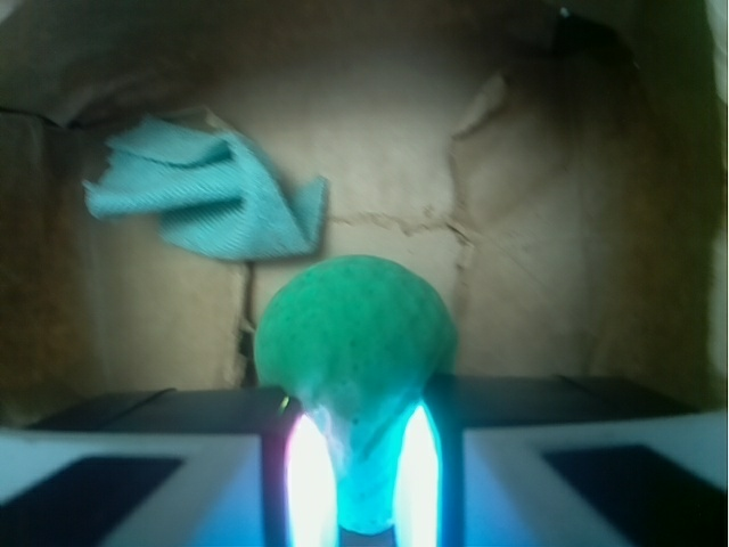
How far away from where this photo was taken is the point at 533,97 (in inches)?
6.21

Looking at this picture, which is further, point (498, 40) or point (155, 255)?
point (155, 255)

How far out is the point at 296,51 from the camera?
0.167 metres

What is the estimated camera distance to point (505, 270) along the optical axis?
0.551 ft

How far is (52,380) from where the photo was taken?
0.617 feet

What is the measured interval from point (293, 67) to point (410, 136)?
0.064m

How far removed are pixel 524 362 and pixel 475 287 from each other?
40 mm

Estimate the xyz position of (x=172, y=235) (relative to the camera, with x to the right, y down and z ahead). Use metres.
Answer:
(-0.085, -0.021, 0.181)

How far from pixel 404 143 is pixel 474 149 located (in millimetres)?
31

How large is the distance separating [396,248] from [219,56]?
12.2 centimetres

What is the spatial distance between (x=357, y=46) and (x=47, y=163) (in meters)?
0.166

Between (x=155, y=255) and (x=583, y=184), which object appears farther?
(x=155, y=255)

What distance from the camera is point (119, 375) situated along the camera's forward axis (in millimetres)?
194

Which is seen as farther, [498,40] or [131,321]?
[131,321]

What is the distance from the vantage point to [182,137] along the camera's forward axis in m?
0.156

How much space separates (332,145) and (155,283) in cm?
11.5

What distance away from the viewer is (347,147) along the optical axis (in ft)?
0.581

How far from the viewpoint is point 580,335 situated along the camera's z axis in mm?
163

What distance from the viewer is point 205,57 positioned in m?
0.168

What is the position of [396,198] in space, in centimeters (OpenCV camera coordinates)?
(2.4, -3.7, 17.6)

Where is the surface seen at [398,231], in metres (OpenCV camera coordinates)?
(0.024, -0.022, 0.177)
